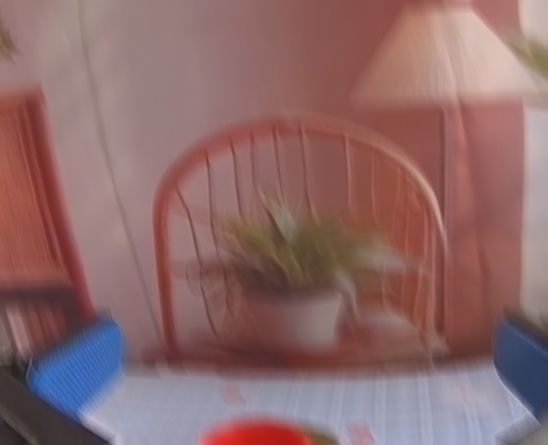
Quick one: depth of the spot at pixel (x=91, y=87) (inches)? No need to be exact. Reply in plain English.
The spot at pixel (x=91, y=87) has a depth from the camera of 30 inches.
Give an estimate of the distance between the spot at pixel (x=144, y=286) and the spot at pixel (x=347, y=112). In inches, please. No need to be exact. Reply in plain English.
The actual distance between the spot at pixel (x=144, y=286) and the spot at pixel (x=347, y=112) is close to 16 inches.
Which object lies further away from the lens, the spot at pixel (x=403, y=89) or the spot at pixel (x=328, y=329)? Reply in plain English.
Looking at the spot at pixel (x=403, y=89) and the spot at pixel (x=328, y=329), the one further back is the spot at pixel (x=328, y=329).
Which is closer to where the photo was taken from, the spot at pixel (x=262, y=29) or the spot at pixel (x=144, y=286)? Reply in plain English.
Of the spot at pixel (x=262, y=29) and the spot at pixel (x=144, y=286), the camera is closer to the spot at pixel (x=262, y=29).
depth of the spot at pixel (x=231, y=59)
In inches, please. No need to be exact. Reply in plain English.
The spot at pixel (x=231, y=59) lies at roughly 29 inches from the camera.
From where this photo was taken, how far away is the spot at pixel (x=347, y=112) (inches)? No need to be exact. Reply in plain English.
Along the camera's viewing axis, the spot at pixel (x=347, y=112) is 29 inches out.
